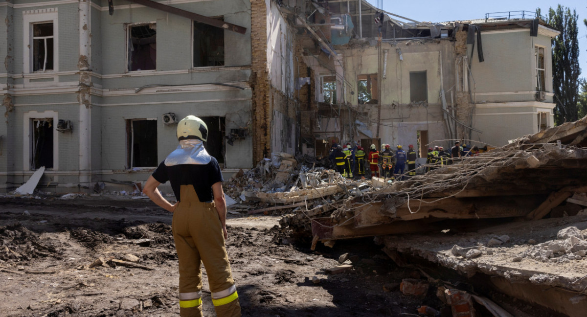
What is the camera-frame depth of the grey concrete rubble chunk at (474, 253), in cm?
379.7
